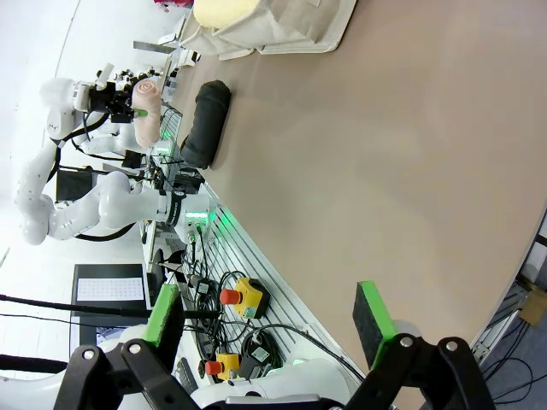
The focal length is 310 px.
Q: Would the point at (x=423, y=183) be farther from the viewpoint than the point at (x=249, y=219)?
A: no
Q: is the point at (x=207, y=140) nearer to camera compared to the point at (x=67, y=62)
A: yes
Q: what is distance of the point at (x=381, y=19) to the camera
Use mm.
A: 310
Q: How far back from the lens is the point at (x=526, y=163) in mm?
A: 171
